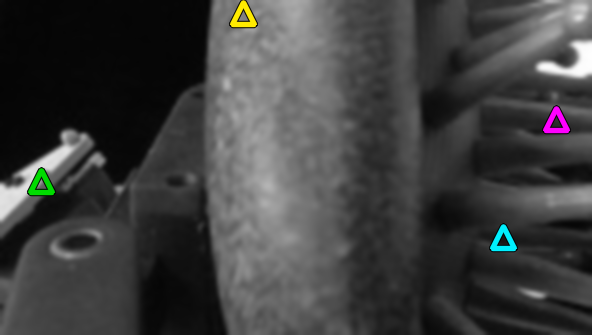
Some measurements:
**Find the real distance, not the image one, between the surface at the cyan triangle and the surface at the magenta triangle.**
~1.7 cm.

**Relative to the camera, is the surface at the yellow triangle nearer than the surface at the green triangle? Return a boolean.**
True

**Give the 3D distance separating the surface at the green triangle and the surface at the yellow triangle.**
~22.0 cm.

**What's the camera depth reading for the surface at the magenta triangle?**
~8.3 cm.

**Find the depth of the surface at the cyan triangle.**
~8.0 cm.

